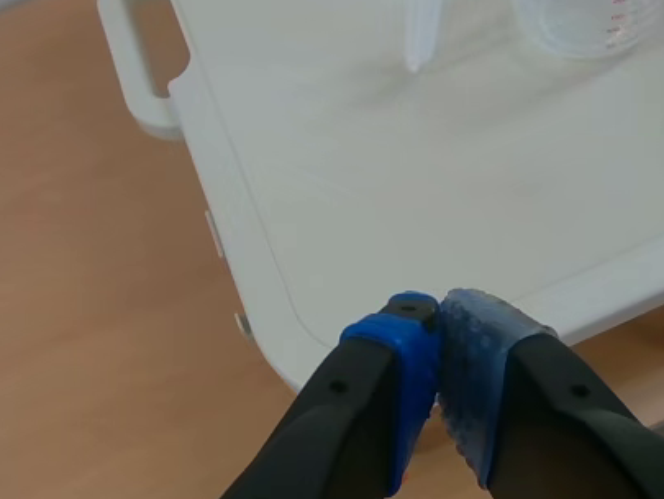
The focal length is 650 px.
Can you tell how far the surface at (197,299) is from the camera, in centimetres?
56.7 centimeters
Can you tell how far the surface at (536,204) is from the camera, in centimetres?
29.8 centimeters
Can you tell how far the surface at (587,220) is from the camera, in centimetres?
29.0 centimeters
Can you tell how far the surface at (205,363) is from the camera, in centimetres?
53.8 centimeters
Can you tell how far the surface at (654,114) is from the camera, in centimetres?
30.6 centimeters
Can you tell how far the surface at (104,82) is from the camera, in centimetres?
70.3 centimeters
How far is the surface at (509,186) from me, looking through this camera, in centimetres?
30.5 centimeters
